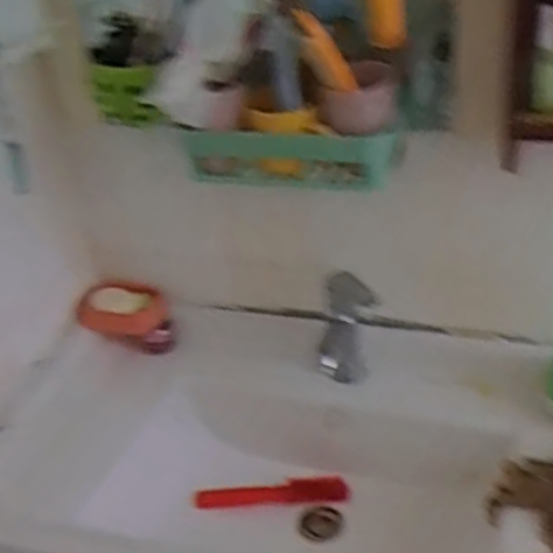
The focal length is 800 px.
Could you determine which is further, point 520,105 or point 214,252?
point 214,252

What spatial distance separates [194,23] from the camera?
174.2cm

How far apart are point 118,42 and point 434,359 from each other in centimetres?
57.2

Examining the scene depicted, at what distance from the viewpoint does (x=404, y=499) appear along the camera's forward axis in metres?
1.045

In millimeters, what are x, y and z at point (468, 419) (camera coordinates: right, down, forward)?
(250, 187, 1023)

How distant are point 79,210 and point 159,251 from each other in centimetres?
12.7

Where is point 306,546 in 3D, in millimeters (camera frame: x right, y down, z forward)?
(40, 362, 1043)

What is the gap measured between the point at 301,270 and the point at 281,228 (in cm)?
6.8

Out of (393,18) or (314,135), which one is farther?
(393,18)

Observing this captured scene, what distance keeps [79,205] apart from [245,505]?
485 mm

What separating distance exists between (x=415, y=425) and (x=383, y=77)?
1.482 ft

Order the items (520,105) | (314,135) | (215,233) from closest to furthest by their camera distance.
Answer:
(520,105), (314,135), (215,233)

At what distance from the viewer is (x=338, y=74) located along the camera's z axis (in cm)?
83.4

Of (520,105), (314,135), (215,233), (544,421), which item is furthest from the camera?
(215,233)

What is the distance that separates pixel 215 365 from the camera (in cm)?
112.4

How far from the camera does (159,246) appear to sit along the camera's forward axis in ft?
3.937

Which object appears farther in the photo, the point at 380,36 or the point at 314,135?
the point at 380,36

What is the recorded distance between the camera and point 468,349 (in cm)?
102.1

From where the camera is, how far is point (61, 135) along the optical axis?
1082 mm

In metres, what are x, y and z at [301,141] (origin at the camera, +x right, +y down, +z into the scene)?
(0.029, -0.148, 0.907)

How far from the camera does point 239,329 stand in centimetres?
113.0

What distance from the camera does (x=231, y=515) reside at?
41.69 inches

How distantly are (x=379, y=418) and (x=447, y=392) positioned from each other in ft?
0.320
